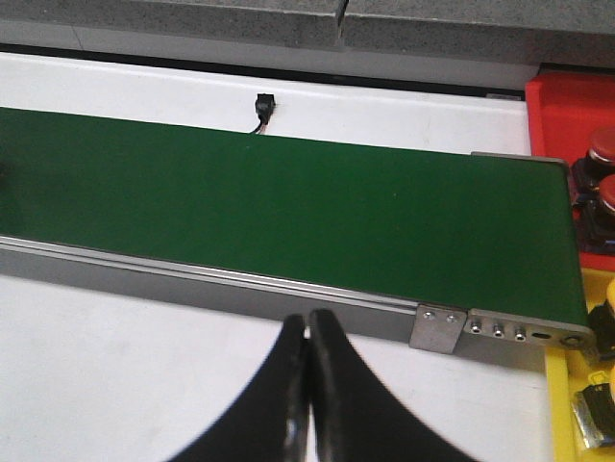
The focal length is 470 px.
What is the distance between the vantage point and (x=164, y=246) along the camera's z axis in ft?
1.208

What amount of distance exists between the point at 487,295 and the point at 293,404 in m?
0.281

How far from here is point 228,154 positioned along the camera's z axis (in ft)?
1.400

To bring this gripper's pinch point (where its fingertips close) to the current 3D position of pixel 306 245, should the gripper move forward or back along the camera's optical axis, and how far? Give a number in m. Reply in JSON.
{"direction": "forward", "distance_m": 0.244}

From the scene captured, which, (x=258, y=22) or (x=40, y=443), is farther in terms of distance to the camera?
(x=258, y=22)

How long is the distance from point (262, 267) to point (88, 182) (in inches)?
7.24

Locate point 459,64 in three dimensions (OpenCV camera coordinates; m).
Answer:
(0.173, -0.174, 0.531)

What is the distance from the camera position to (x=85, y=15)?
598mm

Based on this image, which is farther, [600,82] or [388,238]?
[600,82]

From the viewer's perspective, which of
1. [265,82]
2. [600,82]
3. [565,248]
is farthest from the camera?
[265,82]

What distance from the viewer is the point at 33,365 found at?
1.282 feet

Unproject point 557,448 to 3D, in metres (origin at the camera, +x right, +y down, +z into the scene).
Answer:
(0.161, 0.145, 0.304)

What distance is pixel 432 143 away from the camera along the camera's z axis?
1.696 feet

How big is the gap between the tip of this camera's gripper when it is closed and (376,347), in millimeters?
278

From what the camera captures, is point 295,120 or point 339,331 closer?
point 339,331

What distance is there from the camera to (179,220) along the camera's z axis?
384 mm

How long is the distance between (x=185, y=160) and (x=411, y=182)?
20.0 centimetres

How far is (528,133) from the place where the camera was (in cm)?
48.2

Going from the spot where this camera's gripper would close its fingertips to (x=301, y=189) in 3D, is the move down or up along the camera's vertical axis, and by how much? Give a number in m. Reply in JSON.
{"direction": "up", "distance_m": 0.058}

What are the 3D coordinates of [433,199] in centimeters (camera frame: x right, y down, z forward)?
(10.4, -1.6, 38.0)

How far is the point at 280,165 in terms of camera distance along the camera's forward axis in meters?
0.414

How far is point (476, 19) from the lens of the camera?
0.485m

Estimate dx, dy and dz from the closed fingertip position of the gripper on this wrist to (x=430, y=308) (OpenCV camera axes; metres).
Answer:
(0.084, 0.029, 0.209)

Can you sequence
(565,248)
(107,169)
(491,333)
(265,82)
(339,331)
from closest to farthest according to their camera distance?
(339,331)
(491,333)
(565,248)
(107,169)
(265,82)

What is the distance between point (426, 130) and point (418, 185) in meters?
0.164

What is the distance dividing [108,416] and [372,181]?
10.86 inches

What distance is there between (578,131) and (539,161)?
0.156 metres
